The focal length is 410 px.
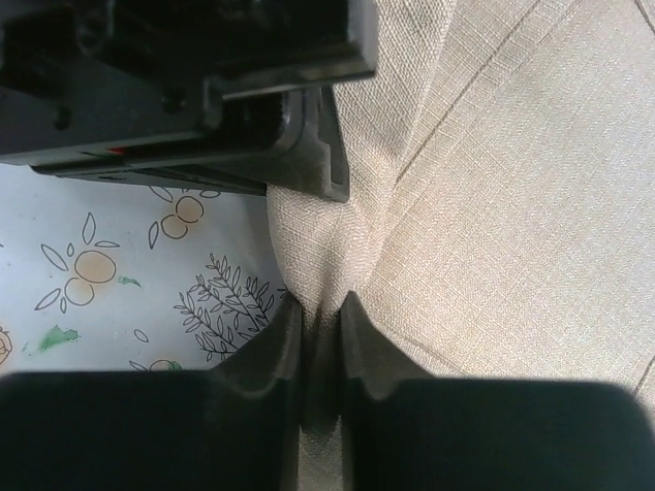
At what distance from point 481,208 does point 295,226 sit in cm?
8.6

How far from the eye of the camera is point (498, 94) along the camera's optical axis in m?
0.166

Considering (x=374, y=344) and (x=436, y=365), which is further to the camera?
(x=436, y=365)

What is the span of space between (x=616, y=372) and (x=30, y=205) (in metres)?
0.256

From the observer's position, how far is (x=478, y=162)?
167 millimetres

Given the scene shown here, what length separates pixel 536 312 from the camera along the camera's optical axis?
0.180m

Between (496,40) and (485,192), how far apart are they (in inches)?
2.41

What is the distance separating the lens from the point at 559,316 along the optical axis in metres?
0.183

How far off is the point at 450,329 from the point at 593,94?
0.121m

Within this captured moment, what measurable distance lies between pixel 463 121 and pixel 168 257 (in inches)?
4.92

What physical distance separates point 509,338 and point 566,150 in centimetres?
8.6

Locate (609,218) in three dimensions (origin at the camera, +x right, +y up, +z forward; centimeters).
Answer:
(12.9, 1.3, 18.5)

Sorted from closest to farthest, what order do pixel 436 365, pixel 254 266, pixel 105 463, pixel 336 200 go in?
pixel 105 463 → pixel 336 200 → pixel 254 266 → pixel 436 365

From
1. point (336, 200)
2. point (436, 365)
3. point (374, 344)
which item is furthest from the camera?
point (436, 365)

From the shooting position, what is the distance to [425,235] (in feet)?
0.538

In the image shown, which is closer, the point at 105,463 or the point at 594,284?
the point at 105,463

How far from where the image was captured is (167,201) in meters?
0.140

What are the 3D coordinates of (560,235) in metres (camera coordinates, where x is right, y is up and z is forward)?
(0.104, 0.004, 0.179)

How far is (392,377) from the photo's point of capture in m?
0.074

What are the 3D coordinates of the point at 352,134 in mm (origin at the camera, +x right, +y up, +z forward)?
(9, 38, 138)

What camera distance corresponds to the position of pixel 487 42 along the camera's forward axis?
163 mm

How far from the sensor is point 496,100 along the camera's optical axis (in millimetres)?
166

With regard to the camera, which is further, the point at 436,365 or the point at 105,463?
the point at 436,365
